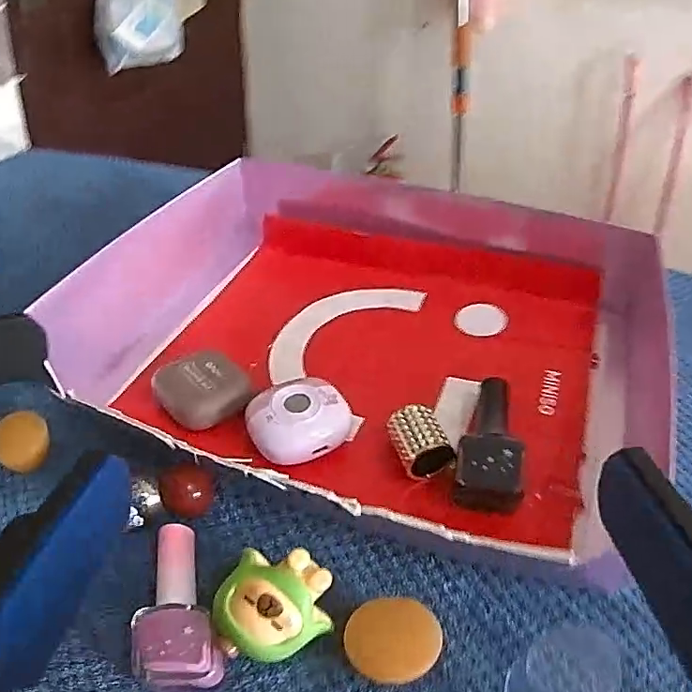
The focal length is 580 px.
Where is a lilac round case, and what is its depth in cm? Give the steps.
Position in the image: (301, 422)
Edges: (254, 444), (342, 396)
Apparent size = √((342 - 254)² + (444 - 396)²) = 100 px
Physical size ≈ 5.1 cm
Depth = focal length × physical size / apparent size = 580 × 5.1 / 100 = 29.6 cm
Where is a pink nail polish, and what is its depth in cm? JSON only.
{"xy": [174, 624], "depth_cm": 19.3}
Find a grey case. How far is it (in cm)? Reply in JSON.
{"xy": [203, 389], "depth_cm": 29.6}
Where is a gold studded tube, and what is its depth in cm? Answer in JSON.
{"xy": [420, 441], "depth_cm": 26.9}
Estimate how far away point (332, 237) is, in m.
0.425
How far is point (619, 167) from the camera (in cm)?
133.6
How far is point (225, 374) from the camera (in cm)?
30.9
